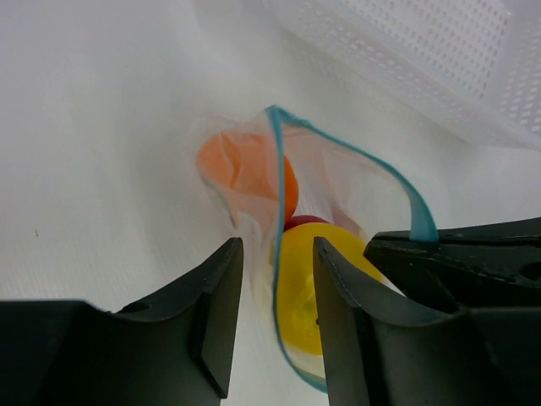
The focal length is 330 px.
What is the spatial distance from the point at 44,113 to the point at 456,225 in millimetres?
431

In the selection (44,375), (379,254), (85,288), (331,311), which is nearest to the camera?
(44,375)

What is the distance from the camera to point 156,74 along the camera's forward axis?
11.68 inches

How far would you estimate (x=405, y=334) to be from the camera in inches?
1.76

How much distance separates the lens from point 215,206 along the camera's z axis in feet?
1.006

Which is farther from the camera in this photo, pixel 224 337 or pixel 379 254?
pixel 379 254

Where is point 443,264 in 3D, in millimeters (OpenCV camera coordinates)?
(68, 24, 132)

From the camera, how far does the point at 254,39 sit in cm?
32.4

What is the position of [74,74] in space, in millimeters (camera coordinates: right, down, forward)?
(-170, -109, 277)

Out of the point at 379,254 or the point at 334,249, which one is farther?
the point at 379,254

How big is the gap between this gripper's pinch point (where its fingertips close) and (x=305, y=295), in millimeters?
46

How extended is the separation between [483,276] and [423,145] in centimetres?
29.4

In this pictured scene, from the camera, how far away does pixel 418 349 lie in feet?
0.144

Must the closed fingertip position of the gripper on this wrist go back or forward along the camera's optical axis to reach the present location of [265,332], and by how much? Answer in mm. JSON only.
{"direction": "forward", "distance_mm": 167}

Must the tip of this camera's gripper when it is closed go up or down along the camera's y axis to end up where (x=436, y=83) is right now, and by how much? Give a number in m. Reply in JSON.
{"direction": "up", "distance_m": 0.116}

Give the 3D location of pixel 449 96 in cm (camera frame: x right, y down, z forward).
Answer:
(14.8, -9.1, 27.7)

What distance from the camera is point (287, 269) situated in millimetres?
182

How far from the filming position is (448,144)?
387 millimetres

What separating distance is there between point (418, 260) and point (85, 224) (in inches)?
10.13

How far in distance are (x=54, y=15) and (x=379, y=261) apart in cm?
32.3

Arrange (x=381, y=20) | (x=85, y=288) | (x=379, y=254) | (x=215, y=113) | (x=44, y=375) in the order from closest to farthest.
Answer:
(x=44, y=375) < (x=379, y=254) < (x=85, y=288) < (x=215, y=113) < (x=381, y=20)

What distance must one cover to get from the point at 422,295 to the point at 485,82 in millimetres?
372

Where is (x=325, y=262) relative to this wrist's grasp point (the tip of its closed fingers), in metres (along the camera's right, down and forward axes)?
(0.016, 0.000, -0.040)

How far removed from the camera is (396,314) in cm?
6.5

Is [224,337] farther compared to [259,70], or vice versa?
[259,70]

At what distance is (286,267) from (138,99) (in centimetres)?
21.1

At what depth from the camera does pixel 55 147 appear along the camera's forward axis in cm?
27.1
